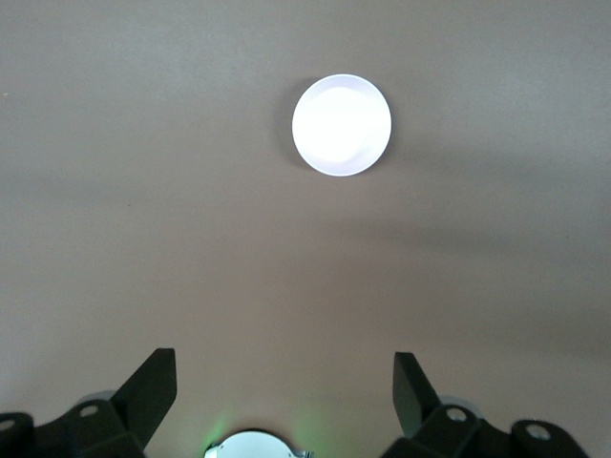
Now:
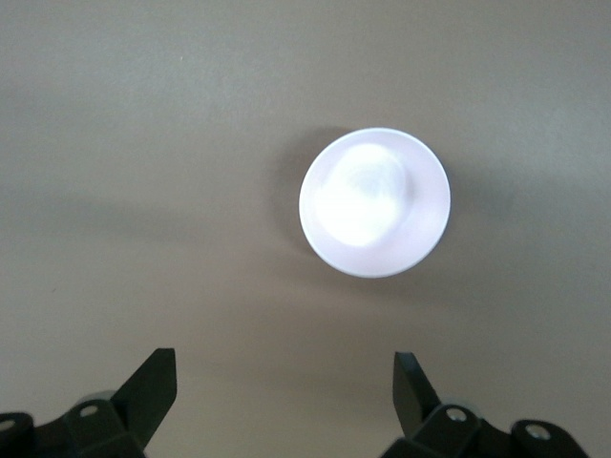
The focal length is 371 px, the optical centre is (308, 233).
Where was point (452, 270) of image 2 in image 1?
[403, 175]
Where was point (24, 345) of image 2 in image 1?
[111, 246]
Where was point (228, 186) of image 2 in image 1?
[245, 123]
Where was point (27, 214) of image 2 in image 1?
[111, 151]
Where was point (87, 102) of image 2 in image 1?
[148, 70]
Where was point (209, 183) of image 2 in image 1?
[232, 122]
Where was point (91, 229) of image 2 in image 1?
[154, 159]
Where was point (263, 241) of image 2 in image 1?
[270, 161]
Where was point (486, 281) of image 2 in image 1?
[427, 182]
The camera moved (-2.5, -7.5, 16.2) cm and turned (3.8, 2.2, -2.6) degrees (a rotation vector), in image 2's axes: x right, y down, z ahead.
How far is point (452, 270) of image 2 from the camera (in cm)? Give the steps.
In image 1: (403, 175)
Lens distortion: small
With the camera's turn undone = (403, 175) rotated by (-3.8, -2.2, 2.6) degrees = (389, 204)
Shift in y = 204 - 270 = -66 px
Pixels from centre = 204 - 233 = -29 px
Depth = (focal length * move down - pixels from centre * move ahead) / shift = (371 * (-7.5) - (-29) * 16.2) / (-66) = (-2782.5 - (-469.8)) / (-66) = -2312.7 / (-66) = 35.0 cm
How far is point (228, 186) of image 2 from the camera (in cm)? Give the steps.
In image 1: (245, 123)
Lens distortion: small
With the camera's turn undone = (245, 123) rotated by (-3.8, -2.2, 2.6) degrees = (236, 146)
Shift in y = 146 - 186 = -40 px
Pixels from centre = 146 - 233 = -87 px
Depth = (focal length * move down - pixels from centre * move ahead) / shift = (371 * (-7.5) - (-87) * 16.2) / (-40) = (-2782.5 - (-1409.4)) / (-40) = -1373.1 / (-40) = 34.3 cm
